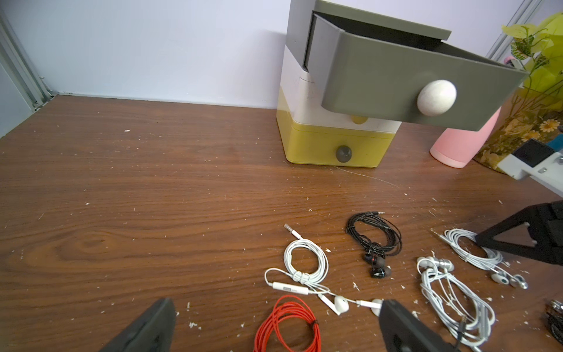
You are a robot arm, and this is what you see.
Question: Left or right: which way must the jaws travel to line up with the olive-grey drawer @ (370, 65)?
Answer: right

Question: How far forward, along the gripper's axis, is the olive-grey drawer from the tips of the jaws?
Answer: 140 mm

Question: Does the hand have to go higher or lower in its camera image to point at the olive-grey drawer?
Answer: up

